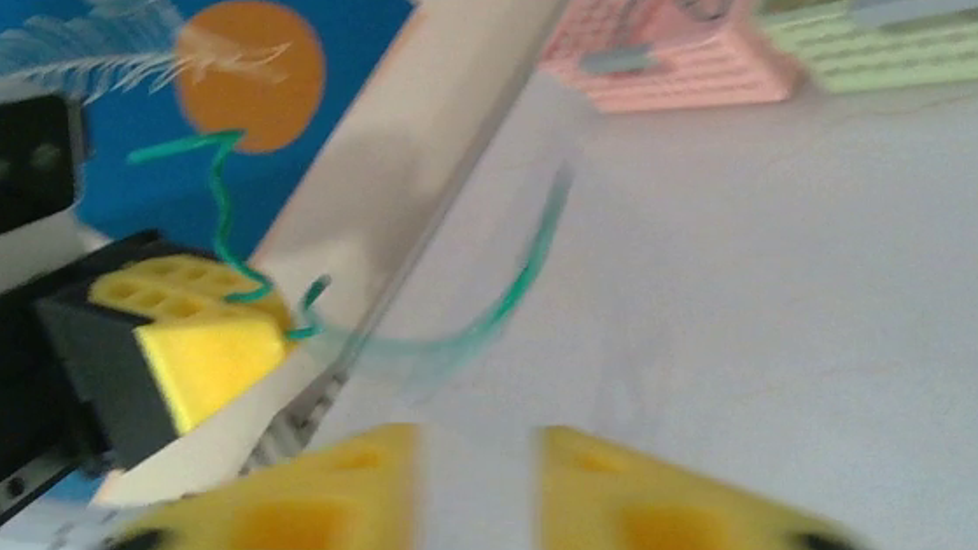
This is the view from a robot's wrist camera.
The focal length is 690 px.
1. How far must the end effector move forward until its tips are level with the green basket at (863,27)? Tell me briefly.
29.8cm along the approach axis.
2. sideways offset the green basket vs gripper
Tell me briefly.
20.4cm right to line up with the green basket.
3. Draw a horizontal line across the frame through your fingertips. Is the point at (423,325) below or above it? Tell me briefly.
In the frame, the point at (423,325) is above the fingertips.
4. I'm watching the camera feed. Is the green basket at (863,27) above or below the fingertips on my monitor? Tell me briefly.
The green basket at (863,27) appears above the fingertips in the frame.
